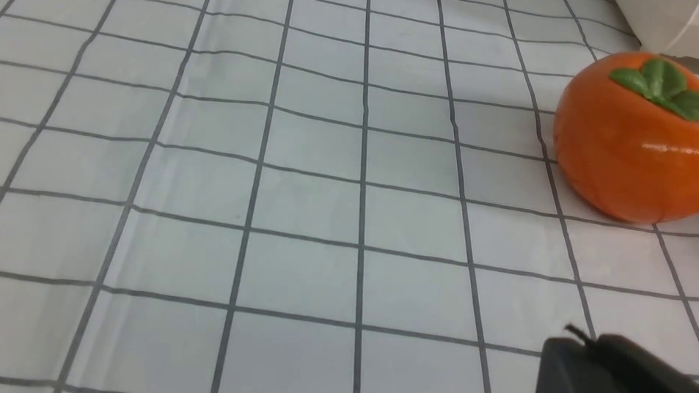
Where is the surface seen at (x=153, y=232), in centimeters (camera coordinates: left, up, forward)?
(7.4, -1.4, 24.7)

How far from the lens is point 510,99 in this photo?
1.208 ft

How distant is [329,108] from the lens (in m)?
0.33

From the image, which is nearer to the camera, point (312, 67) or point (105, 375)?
point (105, 375)

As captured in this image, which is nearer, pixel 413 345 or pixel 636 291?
pixel 413 345

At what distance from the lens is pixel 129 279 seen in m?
0.23

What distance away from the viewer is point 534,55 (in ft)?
1.34

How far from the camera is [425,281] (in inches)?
10.29

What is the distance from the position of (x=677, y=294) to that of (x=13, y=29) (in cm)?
32.5

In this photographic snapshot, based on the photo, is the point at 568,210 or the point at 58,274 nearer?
the point at 58,274

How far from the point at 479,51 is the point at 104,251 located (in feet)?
0.84

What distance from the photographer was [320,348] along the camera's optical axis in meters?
0.23

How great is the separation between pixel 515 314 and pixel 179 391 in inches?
5.15

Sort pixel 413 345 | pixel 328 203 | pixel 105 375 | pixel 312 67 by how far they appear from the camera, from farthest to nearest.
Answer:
pixel 312 67, pixel 328 203, pixel 413 345, pixel 105 375

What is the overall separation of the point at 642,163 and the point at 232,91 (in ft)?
0.61

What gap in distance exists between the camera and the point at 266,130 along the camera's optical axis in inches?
11.98

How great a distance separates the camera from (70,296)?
0.717ft

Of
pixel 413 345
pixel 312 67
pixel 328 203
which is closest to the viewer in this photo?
pixel 413 345

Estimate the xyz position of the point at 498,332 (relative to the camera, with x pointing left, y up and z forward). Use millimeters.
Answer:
(-56, -52, 251)

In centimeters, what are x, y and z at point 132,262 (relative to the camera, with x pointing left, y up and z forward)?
(7.8, -2.4, 23.5)

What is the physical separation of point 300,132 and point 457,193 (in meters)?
0.08

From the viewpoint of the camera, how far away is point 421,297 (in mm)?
255
